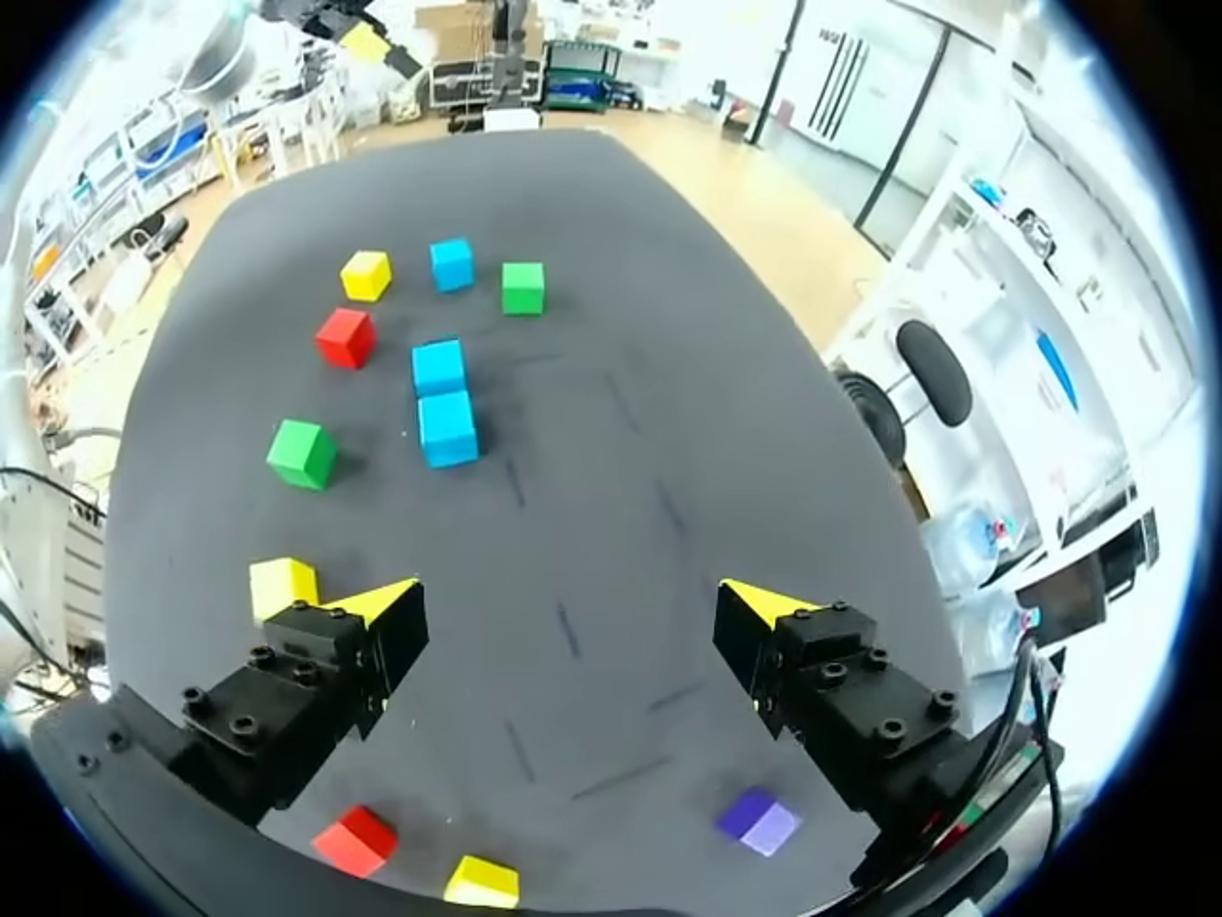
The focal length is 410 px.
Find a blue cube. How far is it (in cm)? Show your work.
Location: (447, 419)
Edge pixels: (442, 395), (452, 465)
Span in pixels = sqrt((452 - 442)^2 + (465 - 395)^2) = 71 px
True span ≈ 4.0 cm
Depth = focal length * true span / span in pixels = 410 * 4.0 / 71 = 23.1 cm
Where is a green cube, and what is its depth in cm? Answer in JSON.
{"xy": [524, 281], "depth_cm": 27.6}
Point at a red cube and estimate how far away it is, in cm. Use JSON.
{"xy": [346, 342], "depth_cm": 23.1}
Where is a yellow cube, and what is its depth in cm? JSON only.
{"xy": [367, 272], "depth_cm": 26.5}
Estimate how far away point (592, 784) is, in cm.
15.2
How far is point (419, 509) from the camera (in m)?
0.214
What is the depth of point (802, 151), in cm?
262.2
